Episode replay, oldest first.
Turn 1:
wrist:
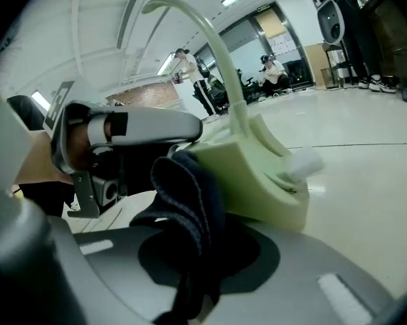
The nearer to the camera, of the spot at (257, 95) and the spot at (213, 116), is the spot at (213, 116).
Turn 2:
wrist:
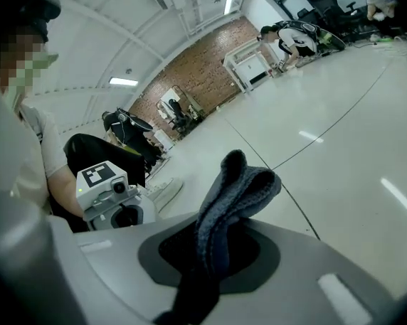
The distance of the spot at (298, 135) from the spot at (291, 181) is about 0.15 m.
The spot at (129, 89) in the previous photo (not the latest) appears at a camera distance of 3.29 m.
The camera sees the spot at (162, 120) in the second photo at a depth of 3.91 m.
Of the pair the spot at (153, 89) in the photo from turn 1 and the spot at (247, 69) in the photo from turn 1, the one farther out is the spot at (153, 89) in the photo from turn 1.
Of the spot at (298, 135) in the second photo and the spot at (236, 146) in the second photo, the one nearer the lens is the spot at (298, 135) in the second photo.
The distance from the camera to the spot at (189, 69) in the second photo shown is 3.15 m.
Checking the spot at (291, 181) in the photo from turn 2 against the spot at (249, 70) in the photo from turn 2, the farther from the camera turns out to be the spot at (249, 70) in the photo from turn 2.
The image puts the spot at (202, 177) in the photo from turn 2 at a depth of 0.43 m.
